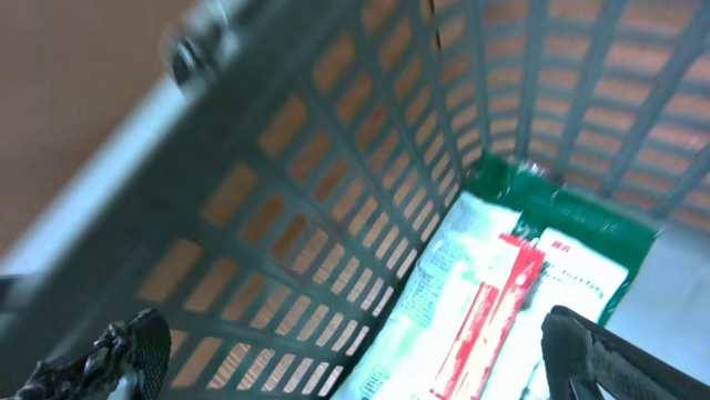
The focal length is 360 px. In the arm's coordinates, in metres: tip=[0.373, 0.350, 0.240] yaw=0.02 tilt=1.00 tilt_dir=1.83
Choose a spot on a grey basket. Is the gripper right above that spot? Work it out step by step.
Grey basket: at (332, 190)
Going straight down, the gripper lands at: (446, 370)
Gap right in the picture ≈ -0.032 m
Gap up in the picture ≈ 0.079 m
Picture right, in the arm's axes = (cos(yaw), sin(yaw)) = (cos(0.02), sin(0.02)) = (1.000, 0.020)
Picture up, in the arm's axes = (-sin(yaw), cos(yaw)) = (-0.020, 1.000)
Move = gap right · picture right + gap up · picture up = -0.032 · (1.000, 0.020) + 0.079 · (-0.020, 1.000) = (-0.034, 0.078) m
New position = tip + move = (0.373, 0.350) + (-0.034, 0.078) = (0.339, 0.428) m
Length of the move = √((-0.034)² + 0.078²) = 0.085 m
Lined up (within 0.02 m)? 0.085 ≥ 0.02, so no
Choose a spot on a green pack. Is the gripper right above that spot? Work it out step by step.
Green pack: at (577, 222)
Going straight down, the gripper lands at: (446, 370)
Gap right in the picture ≈ 0.107 m
Gap up in the picture ≈ 0.102 m
Picture right, in the arm's axes = (cos(yaw), sin(yaw)) = (cos(0.02), sin(0.02)) = (1.000, 0.020)
Picture up, in the arm's axes = (-sin(yaw), cos(yaw)) = (-0.020, 1.000)
Move = gap right · picture right + gap up · picture up = 0.107 · (1.000, 0.020) + 0.102 · (-0.020, 1.000) = (0.105, 0.104) m
New position = tip + move = (0.373, 0.350) + (0.105, 0.104) = (0.478, 0.454) m
Length of the move = √(0.105² + 0.104²) = 0.148 m
Lined up (within 0.02 m)? 0.148 ≥ 0.02, so no
